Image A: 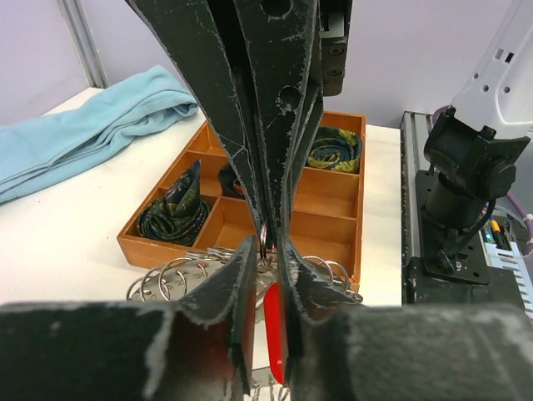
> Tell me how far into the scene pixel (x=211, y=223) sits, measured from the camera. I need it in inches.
14.8 inches.
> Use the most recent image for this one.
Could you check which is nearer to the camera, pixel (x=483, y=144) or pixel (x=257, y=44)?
Pixel (x=257, y=44).
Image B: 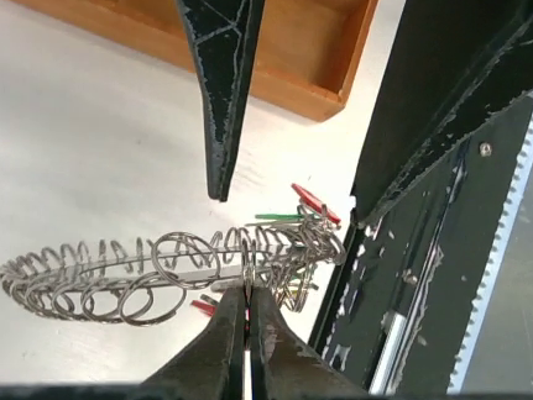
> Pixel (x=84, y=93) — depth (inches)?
13.3 inches.
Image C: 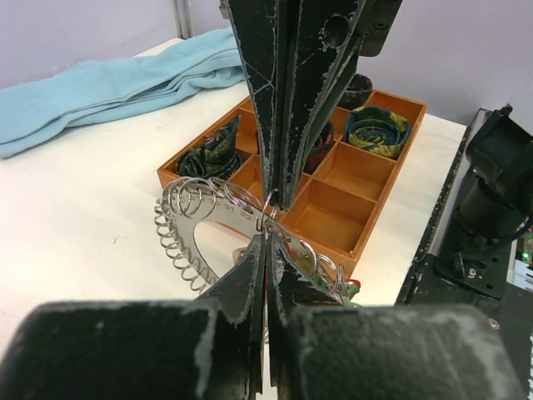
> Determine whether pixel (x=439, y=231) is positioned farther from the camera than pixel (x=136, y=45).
No.
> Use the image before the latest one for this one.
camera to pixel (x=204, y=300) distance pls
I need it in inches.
13.8 inches.
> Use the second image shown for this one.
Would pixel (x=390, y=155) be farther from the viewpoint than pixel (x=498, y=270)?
No.
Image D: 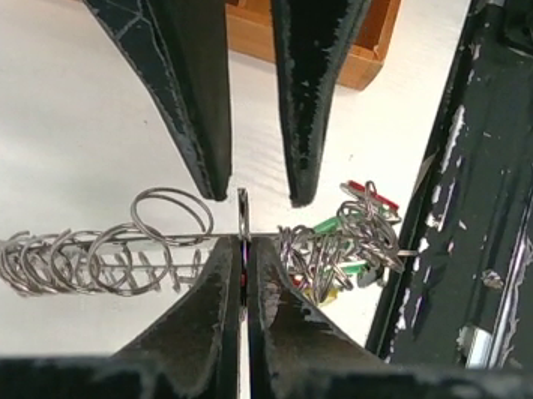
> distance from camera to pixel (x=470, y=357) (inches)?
14.1 inches.
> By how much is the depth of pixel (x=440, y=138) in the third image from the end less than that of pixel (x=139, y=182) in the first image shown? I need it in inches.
15.8 inches.
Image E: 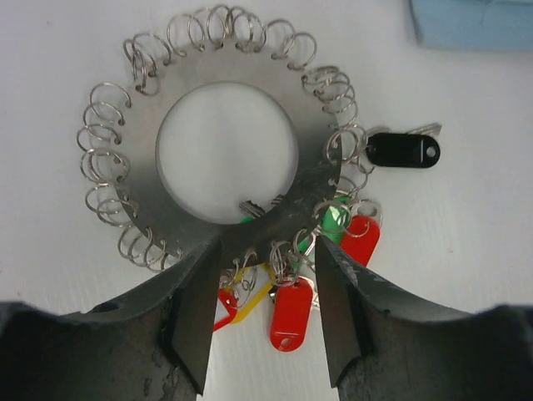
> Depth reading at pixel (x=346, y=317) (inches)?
3.4 inches.
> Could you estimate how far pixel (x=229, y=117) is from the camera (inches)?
7.8 inches.
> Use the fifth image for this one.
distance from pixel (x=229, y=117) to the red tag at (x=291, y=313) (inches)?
4.9 inches.
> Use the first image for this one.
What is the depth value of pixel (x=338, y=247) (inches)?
15.5 inches.
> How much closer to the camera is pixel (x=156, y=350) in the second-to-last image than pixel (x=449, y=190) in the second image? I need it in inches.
12.6 inches.
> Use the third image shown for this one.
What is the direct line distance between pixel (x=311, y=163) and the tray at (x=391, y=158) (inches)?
4.5 inches.
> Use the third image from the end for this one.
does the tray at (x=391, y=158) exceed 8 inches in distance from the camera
Yes.
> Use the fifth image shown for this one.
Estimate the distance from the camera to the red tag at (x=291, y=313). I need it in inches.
7.7 inches.
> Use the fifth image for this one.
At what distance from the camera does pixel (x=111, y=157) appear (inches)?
7.6 inches.
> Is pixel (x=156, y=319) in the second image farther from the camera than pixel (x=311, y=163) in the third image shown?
No.
